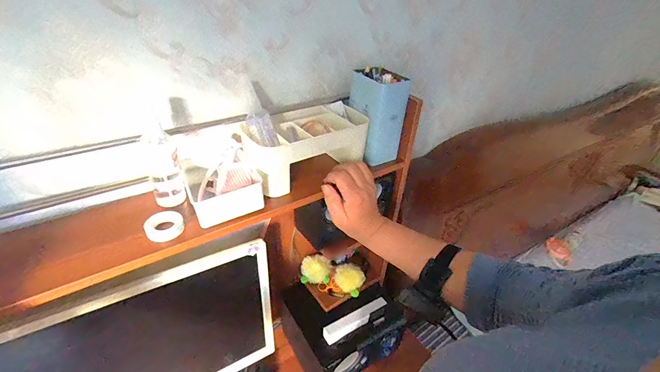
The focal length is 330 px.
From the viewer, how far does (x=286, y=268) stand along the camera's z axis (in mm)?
755

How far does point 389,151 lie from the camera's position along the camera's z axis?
0.598m

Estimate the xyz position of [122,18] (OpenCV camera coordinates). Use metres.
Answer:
(-0.241, -0.195, 0.380)

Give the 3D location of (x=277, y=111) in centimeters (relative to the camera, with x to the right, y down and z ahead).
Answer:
(-8.8, -12.5, 54.8)

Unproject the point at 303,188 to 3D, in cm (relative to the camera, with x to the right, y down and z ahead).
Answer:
(-4.0, 0.4, 49.2)

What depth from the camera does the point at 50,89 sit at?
0.378 meters

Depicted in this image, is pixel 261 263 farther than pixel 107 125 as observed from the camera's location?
Yes

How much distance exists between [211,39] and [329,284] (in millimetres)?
547

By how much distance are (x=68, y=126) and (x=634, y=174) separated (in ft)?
9.393

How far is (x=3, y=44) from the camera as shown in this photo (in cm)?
34.1

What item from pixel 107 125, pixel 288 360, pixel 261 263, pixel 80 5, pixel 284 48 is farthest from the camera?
pixel 288 360

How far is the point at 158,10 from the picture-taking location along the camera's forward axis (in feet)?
1.284

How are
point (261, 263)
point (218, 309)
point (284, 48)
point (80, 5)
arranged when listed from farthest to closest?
1. point (218, 309)
2. point (261, 263)
3. point (284, 48)
4. point (80, 5)

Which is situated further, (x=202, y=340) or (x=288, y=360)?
(x=288, y=360)

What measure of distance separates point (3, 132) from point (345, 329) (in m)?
0.627

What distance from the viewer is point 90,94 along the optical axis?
0.401m

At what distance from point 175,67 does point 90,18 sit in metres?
0.098

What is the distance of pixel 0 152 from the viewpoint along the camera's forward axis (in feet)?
1.245

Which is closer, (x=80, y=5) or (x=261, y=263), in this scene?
(x=80, y=5)

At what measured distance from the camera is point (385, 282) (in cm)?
79.7

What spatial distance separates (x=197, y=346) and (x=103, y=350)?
0.518ft

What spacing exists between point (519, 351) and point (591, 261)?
1.668 meters

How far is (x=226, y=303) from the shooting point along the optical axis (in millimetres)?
642
